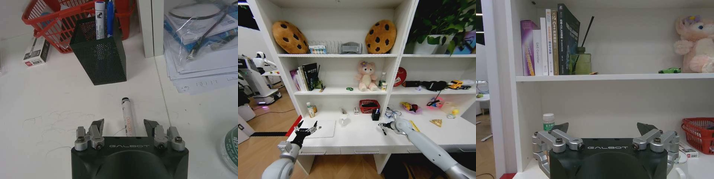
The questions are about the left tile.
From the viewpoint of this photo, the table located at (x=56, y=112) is 30 centimeters away.
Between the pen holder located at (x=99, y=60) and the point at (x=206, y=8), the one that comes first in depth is the pen holder located at (x=99, y=60).
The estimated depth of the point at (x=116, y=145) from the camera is 13 centimeters.
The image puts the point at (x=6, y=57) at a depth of 46 centimeters.
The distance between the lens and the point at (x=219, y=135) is 21 centimeters.
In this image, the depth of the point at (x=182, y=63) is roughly 27 centimeters.
